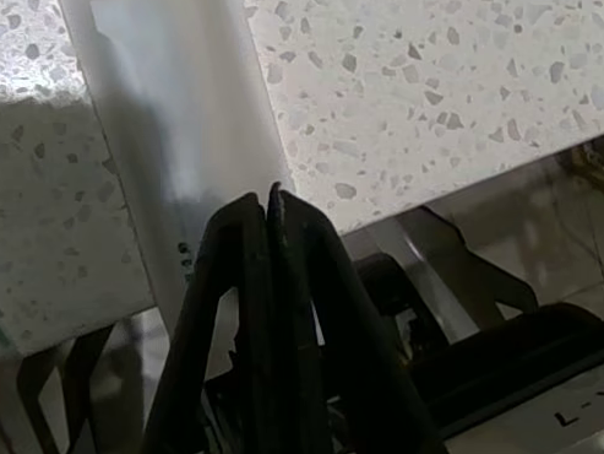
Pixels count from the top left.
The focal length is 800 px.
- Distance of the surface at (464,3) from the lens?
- 20.2 cm
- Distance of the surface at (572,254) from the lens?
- 121.6 cm
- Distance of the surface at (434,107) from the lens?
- 20.1 cm
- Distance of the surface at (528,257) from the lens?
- 120.8 cm
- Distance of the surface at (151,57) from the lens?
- 16.5 cm
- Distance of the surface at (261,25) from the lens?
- 18.4 cm
